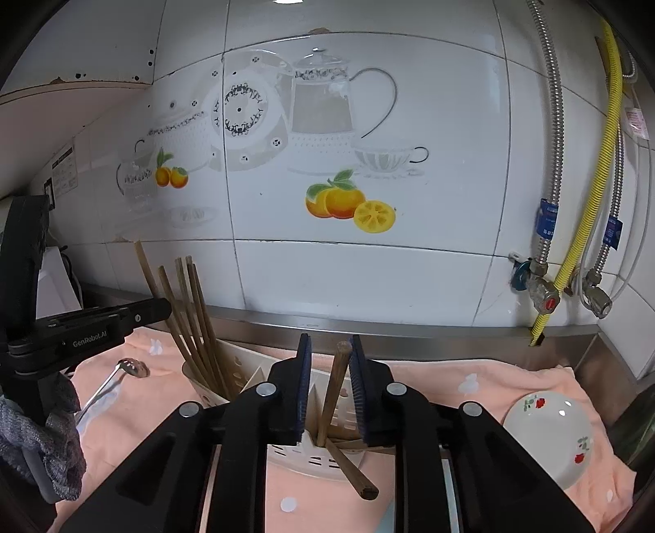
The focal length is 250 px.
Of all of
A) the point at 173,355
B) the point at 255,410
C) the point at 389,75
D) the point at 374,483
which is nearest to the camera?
the point at 255,410

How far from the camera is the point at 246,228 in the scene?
30.0cm

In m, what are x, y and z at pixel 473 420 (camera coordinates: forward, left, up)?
(0.061, -0.047, -0.045)

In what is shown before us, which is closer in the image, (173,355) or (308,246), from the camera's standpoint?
(308,246)

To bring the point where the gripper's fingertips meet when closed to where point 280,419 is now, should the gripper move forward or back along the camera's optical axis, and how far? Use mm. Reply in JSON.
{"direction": "back", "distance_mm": 61}

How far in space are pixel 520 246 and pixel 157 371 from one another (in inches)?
23.63

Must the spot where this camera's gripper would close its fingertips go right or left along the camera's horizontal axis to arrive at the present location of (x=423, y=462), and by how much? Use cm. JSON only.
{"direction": "right", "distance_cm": 2.4}

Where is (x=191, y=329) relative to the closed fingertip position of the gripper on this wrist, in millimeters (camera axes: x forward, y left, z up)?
(103, 141, -16)

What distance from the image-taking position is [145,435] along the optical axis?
0.249 metres

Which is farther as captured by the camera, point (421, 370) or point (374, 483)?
point (421, 370)

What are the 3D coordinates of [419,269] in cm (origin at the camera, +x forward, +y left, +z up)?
(28.9, -11.2, 1.1)

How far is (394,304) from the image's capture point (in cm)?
31.8

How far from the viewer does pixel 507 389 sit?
0.295 meters

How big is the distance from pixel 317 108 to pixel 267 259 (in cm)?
19.3

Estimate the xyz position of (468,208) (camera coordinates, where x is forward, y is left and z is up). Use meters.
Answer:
(0.243, -0.159, 0.079)

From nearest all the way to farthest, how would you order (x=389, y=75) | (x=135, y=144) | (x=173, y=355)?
(x=389, y=75) < (x=135, y=144) < (x=173, y=355)

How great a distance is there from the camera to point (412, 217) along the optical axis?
261 mm

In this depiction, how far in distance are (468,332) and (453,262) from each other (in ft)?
0.357

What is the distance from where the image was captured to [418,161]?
231 mm

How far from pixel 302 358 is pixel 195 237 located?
0.960ft

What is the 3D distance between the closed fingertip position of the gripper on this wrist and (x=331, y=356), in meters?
0.221

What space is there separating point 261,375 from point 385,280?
18.3 cm

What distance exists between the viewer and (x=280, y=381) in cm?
8.6

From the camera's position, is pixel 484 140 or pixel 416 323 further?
pixel 416 323

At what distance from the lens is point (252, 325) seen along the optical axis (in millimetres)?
342

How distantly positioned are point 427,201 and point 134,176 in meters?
0.417

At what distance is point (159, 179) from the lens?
0.923 ft
